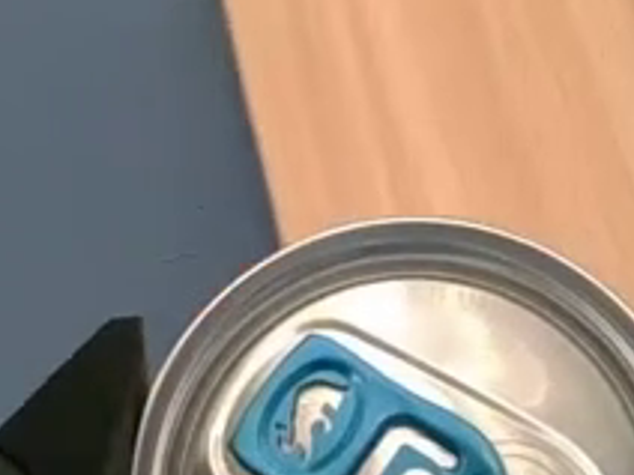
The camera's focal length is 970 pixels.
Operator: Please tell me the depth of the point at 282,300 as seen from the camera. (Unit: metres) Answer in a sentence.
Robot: The depth of the point at 282,300 is 0.094 m.
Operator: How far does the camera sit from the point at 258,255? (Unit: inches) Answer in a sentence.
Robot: Looking through the camera, the point at 258,255 is about 13.6 in away.
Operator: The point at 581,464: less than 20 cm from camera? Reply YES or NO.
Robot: YES
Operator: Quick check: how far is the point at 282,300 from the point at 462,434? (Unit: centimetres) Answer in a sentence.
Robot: The estimated distance from the point at 462,434 to the point at 282,300 is 2.1 cm.
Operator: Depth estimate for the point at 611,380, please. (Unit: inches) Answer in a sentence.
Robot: The z-distance from the camera to the point at 611,380 is 3.6 in.
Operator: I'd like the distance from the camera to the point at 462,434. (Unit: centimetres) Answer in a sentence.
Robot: Measured from the camera, the point at 462,434 is 8.8 cm away.
